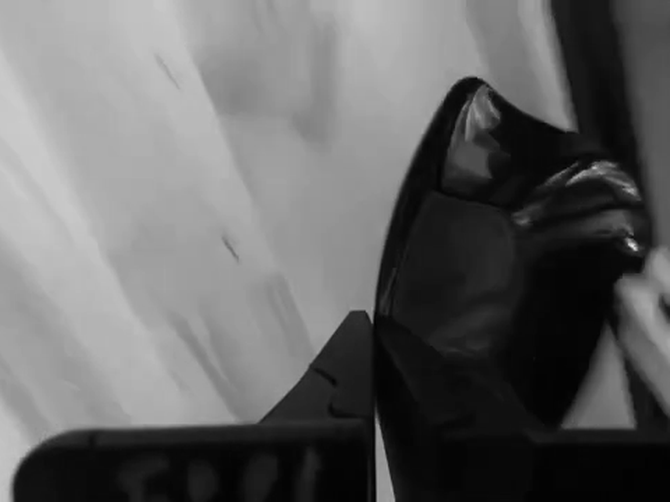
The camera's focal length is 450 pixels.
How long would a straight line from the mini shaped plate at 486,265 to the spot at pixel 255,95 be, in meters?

about 0.081 m

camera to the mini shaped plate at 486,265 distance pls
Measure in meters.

about 0.132 m

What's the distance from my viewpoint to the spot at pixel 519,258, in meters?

about 0.136 m

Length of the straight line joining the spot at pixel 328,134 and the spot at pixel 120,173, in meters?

about 0.058 m

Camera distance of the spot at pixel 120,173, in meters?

about 0.122 m

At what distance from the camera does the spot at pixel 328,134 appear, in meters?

about 0.128 m

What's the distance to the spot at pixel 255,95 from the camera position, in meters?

about 0.123 m

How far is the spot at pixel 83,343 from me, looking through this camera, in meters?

about 0.131 m

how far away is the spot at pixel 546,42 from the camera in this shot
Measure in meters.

about 0.131 m

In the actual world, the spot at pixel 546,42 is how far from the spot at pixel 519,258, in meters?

about 0.064 m

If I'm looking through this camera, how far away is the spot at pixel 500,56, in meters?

about 0.130 m

